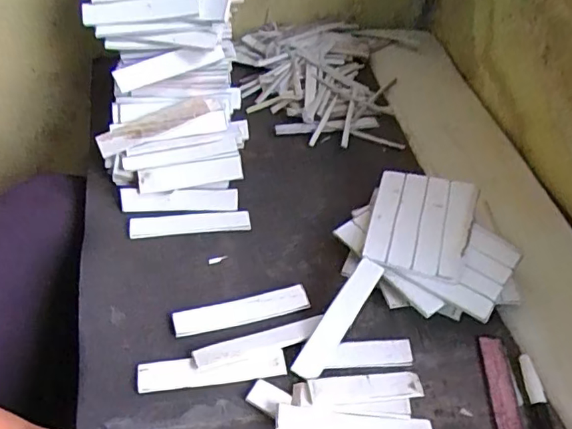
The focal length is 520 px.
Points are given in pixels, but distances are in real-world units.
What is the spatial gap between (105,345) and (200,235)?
0.13 meters

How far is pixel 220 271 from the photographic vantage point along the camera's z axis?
437mm

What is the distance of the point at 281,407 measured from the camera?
35.4 centimetres

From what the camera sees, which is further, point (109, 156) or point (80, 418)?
point (109, 156)

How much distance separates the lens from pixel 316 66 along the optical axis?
609 millimetres

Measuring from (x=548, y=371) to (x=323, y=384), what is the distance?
17.4cm

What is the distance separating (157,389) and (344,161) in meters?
0.29

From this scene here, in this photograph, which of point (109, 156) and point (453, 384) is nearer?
point (453, 384)

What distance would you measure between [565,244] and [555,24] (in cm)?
20.7

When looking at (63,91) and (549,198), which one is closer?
(549,198)

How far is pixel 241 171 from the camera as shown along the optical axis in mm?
491

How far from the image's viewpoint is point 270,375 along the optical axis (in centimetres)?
37.7

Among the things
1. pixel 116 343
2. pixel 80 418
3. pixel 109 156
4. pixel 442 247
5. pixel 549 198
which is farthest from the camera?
pixel 549 198

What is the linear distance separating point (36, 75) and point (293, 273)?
18.98 inches

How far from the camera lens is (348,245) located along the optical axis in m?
0.45

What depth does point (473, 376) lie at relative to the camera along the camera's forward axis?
39.1 cm

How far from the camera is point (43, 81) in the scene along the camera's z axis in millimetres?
690

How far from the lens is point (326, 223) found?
477 millimetres

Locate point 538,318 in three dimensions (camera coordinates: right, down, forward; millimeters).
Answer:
(203, 84, 423)

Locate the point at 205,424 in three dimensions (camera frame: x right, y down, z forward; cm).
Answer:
(-5.6, 14.6, 35.4)

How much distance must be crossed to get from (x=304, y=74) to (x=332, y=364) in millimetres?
348

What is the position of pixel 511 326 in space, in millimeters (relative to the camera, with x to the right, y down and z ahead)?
(178, 89, 415)

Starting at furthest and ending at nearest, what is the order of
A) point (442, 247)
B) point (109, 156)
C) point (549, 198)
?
1. point (549, 198)
2. point (109, 156)
3. point (442, 247)
